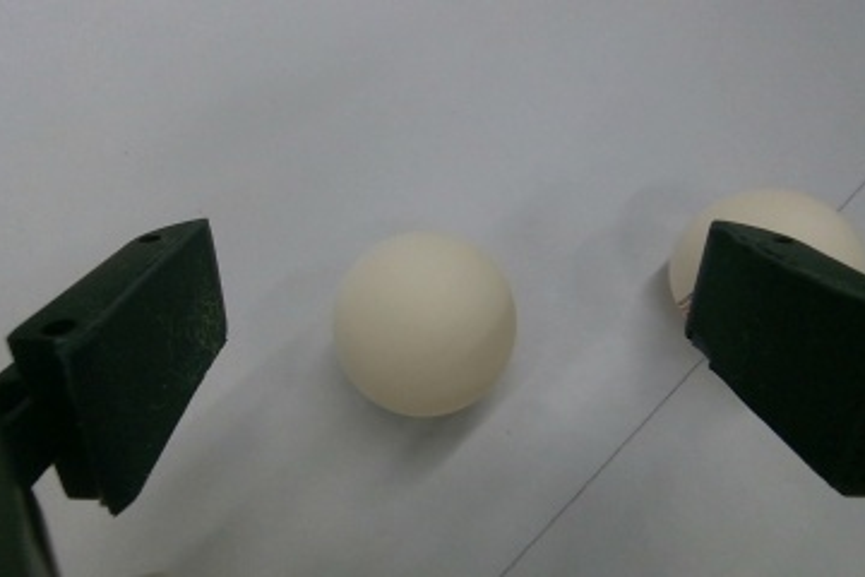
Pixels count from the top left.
Q: Interpolating halfway from the white ball seen at (789,212) toward the smooth cream-white round ball seen at (424,308), is the new point to the left or right of where you started?
(A) left
(B) right
A: (A) left
Q: In which direction, leftward or rightward from the camera, would a sideways sweep of the white ball seen at (789,212) bring it into contact with the smooth cream-white round ball seen at (424,308)?
(A) rightward
(B) leftward
A: (B) leftward
